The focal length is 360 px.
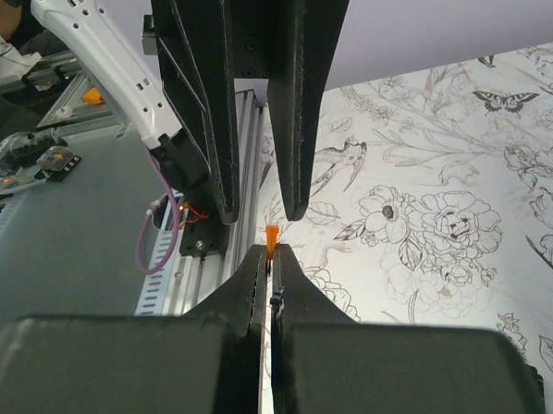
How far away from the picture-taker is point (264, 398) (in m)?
0.11

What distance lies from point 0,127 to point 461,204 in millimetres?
1673

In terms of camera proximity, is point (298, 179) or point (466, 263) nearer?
point (298, 179)

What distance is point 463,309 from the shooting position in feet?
1.25

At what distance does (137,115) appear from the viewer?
1.430ft

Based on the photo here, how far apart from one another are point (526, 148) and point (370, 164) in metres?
0.21

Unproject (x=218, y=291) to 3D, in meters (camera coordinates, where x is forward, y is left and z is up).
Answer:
(0.093, 0.015, -0.022)

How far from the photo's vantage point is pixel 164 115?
44.7 centimetres

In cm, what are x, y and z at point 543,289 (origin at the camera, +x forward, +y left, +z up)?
(37.5, -27.7, -8.6)

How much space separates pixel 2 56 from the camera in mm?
1113

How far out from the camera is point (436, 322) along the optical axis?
1.246ft

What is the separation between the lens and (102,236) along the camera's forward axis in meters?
0.59

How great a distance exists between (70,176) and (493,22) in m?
0.86

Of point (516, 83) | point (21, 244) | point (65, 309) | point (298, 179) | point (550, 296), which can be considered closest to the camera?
point (298, 179)

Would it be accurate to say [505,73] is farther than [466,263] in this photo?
Yes

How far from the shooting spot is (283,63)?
5.59 inches

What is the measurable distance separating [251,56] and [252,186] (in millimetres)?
429
